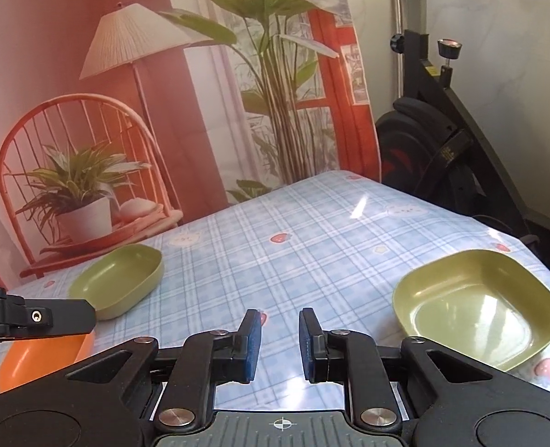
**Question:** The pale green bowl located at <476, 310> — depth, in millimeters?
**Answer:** 282

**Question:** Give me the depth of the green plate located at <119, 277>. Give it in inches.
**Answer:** 19.1

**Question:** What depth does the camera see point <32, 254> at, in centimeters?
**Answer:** 70.2

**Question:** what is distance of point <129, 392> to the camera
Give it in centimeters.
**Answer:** 6.3

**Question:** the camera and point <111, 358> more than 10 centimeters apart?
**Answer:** no

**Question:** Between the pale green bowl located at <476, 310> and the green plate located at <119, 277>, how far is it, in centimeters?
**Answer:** 47.7

